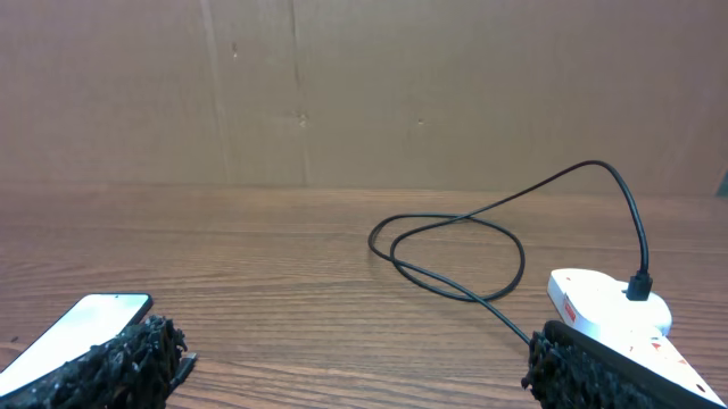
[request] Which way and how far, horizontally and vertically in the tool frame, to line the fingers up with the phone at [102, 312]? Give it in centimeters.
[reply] Left 25.6 cm, then down 17.8 cm.
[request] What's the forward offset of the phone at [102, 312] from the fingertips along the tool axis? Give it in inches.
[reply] 8.3 in.
